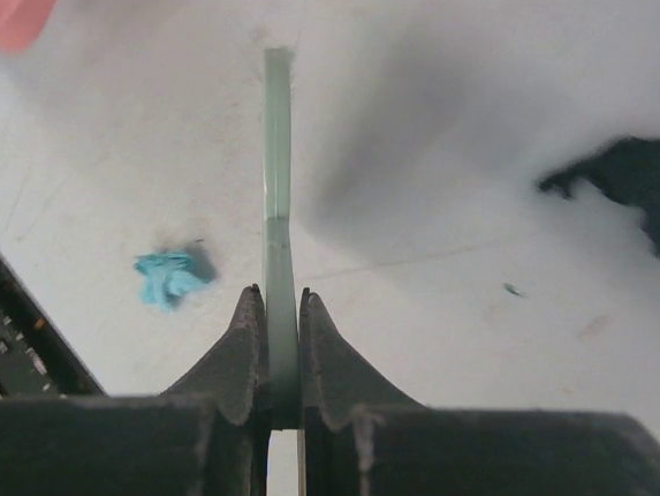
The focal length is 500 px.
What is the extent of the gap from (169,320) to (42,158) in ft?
0.566

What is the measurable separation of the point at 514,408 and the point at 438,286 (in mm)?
80

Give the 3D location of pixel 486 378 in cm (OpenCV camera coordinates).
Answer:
(9.1, 7.7, 30.0)

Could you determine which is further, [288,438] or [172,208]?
[172,208]

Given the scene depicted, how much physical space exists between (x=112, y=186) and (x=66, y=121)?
7.0 centimetres

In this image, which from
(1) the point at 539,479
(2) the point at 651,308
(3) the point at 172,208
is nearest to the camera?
(1) the point at 539,479

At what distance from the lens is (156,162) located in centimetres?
35.6

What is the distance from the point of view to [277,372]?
8.6 centimetres

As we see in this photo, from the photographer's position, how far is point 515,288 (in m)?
0.299

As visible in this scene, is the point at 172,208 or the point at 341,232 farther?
the point at 172,208

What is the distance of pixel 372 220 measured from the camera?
1.047ft

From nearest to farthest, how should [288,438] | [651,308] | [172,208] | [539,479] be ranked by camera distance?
[539,479], [288,438], [651,308], [172,208]

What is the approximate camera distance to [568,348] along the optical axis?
291 mm

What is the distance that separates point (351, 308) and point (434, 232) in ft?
0.230

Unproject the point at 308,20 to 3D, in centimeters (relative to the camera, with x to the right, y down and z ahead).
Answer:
(-1.5, -15.5, 33.6)

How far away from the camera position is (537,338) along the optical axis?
11.61 inches

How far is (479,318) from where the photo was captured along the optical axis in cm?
30.2

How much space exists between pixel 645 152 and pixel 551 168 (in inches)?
1.81

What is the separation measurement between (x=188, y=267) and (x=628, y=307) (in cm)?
26.5

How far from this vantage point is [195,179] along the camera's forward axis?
348 millimetres

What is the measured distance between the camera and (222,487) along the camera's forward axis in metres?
0.039

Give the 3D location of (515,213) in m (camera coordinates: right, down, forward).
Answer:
(0.108, -0.020, 0.301)

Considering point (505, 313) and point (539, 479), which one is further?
point (505, 313)
